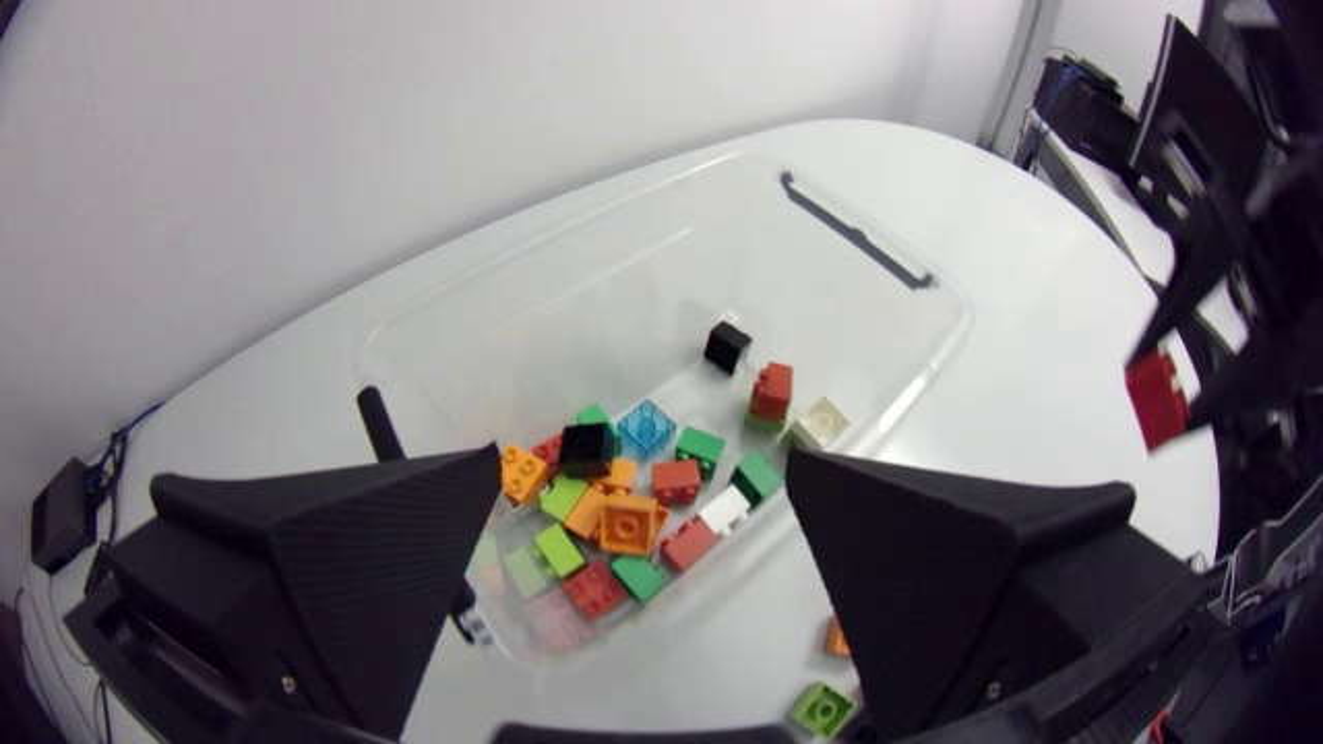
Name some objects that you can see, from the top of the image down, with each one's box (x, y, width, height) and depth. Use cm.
clear plastic bin: [358, 155, 614, 515]; 32.9 cm
black toy brick: [705, 320, 47, 54]; 37.5 cm
translucent blue toy brick: [618, 401, 58, 58]; 34.0 cm
black toy brick: [558, 424, 56, 55]; 29.8 cm
lime green toy brick: [676, 426, 50, 53]; 31.7 cm
orange toy brick: [500, 444, 50, 60]; 29.3 cm
green toy brick: [732, 451, 51, 55]; 30.1 cm
orange toy brick: [651, 459, 50, 47]; 30.0 cm
orange toy brick: [591, 459, 46, 37]; 30.4 cm
lime green toy brick: [540, 475, 49, 46]; 29.4 cm
orange toy brick: [562, 486, 46, 53]; 28.6 cm
orange toy brick: [599, 494, 71, 62]; 27.8 cm
lime green toy brick: [533, 525, 52, 54]; 27.4 cm
green toy brick: [612, 556, 56, 47]; 26.2 cm
green toy brick: [790, 682, 66, 56]; 21.7 cm

